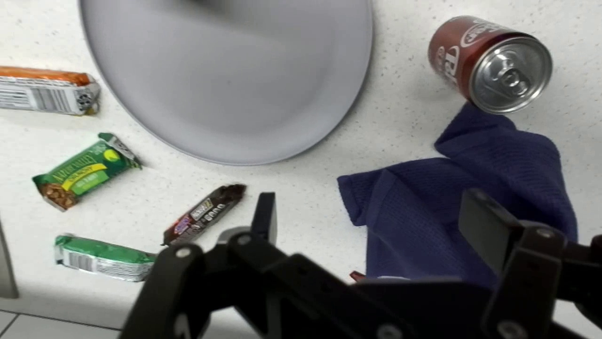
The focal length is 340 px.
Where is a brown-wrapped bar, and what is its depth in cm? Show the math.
Pixel: (204, 213)
Endpoints: (195, 204), (212, 225)
Size in pixels = √((212 - 195)² + (225 - 204)²) = 27 px
True size ≈ 3.2 cm
Distance from the camera = focal length × true size / size in pixels = 340 × 3.2 / 27 = 40.3 cm
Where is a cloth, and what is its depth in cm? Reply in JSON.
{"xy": [418, 221], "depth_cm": 35.1}
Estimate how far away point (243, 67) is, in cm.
33.9
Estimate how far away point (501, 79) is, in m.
0.228
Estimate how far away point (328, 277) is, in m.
0.091
